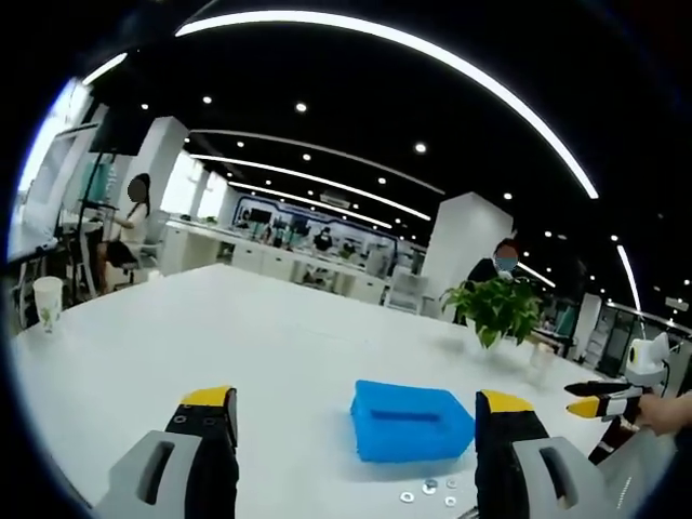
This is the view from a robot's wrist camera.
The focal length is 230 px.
Depth estimate for the spot at pixel x=320, y=441, please. Answer in m. Answer: Roughly 0.23m
does the camera sit more than 1m from the spot at pixel x=234, y=260
True or false? Answer: True
What's the 3D distance the spot at pixel x=252, y=211 to the spot at pixel x=377, y=169 (m)? Answer: Roughly 3.23m
If I'm looking through this camera, how far away is the spot at pixel x=377, y=169 (m)? Answer: Roughly 3.88m
How much distance separates the camera from the spot at pixel x=252, y=211 (m)? Answer: Roughly 5.04m
Say which is nearer to the lens: the spot at pixel x=295, y=110 or the spot at pixel x=288, y=307. Answer: The spot at pixel x=288, y=307
What's the depth of the spot at pixel x=503, y=234 in this frame (m)? Answer: Roughly 3.10m
Measure the spot at pixel x=503, y=234 to the spot at pixel x=288, y=307, straight line. Answer in m. Answer: Roughly 3.62m
